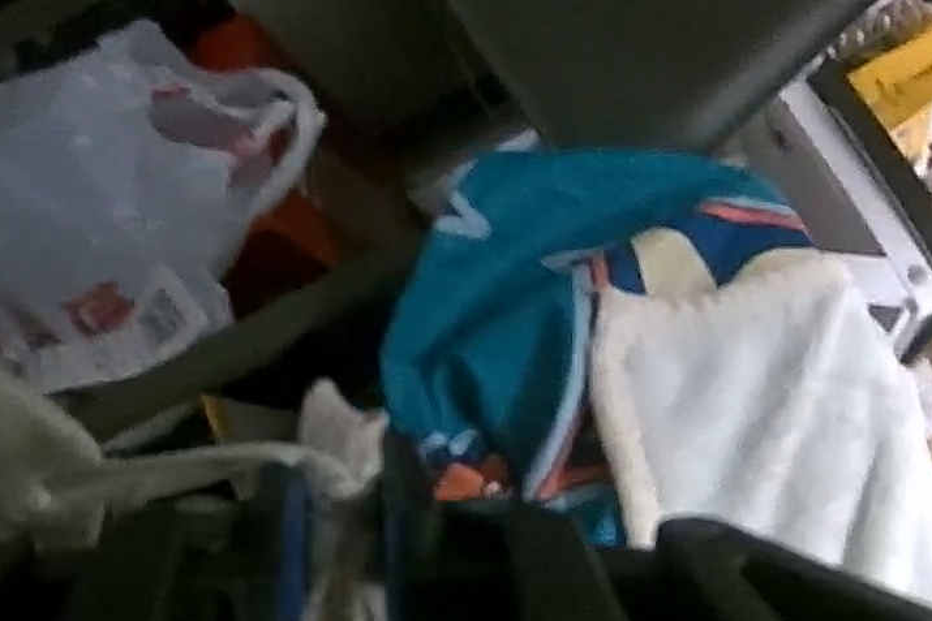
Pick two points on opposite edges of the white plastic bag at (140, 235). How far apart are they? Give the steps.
True span ≈ 18.9 cm
Opposite edges: (72, 61), (184, 348)
Span in pixels = √((184 − 72)² + (348 − 61)²) = 308 px
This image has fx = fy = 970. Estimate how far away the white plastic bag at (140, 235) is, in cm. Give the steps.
Distance = focal length × true span / span in pixels = 970 × 18.9 / 308 = 59.5 cm
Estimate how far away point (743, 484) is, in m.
0.356
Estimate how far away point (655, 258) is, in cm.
41.6
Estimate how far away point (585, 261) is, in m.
0.427
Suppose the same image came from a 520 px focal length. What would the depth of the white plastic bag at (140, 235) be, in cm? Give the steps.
Distance = focal length × true span / span in pixels = 520 × 18.9 / 308 = 31.9 cm
